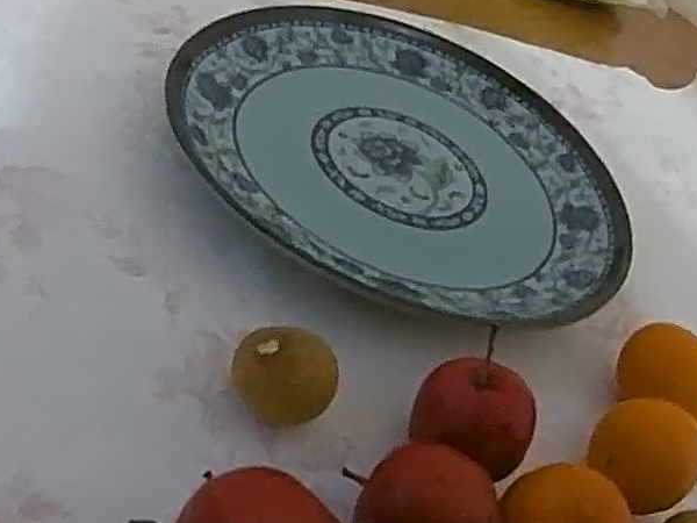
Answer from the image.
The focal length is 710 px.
**Question:** A person stands opposite the camera, facing it. Is 'reach right from the small brownish-green round fruit at pixel (285, 372)' the right advice for getting the red apple at pixel (428, 493)?
**Answer:** no

**Question:** To put the small brownish-green round fruit at pixel (285, 372) on the opposite side of the red apple at pixel (428, 493) in the camera's view, should it be moved right or left?
**Answer:** right

